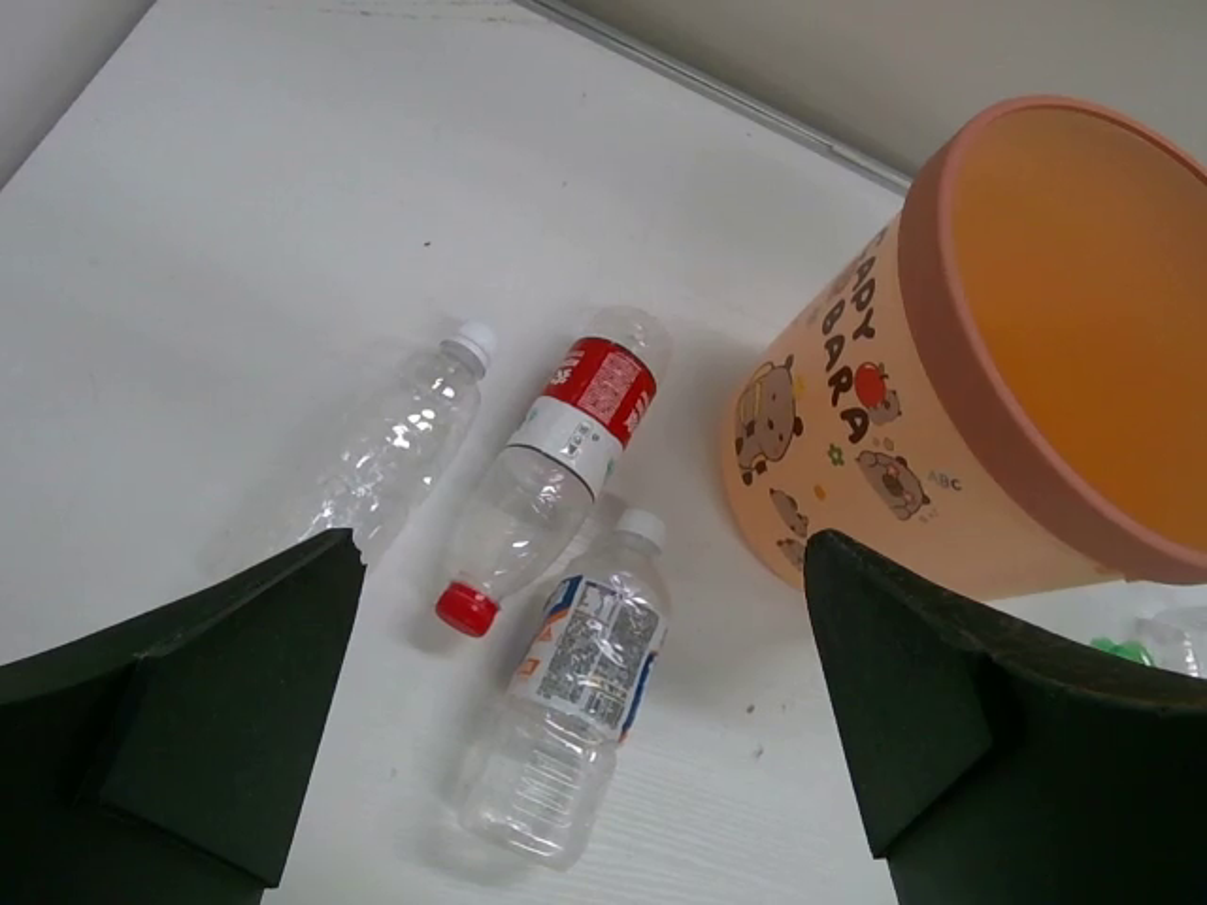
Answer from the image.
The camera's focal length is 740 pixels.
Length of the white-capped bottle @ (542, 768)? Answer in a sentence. It measures roughly 19.3 centimetres.
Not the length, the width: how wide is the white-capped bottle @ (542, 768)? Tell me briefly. Around 6.5 centimetres, I'd say.
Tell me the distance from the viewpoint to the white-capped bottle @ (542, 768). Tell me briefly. Looks like 36.5 centimetres.
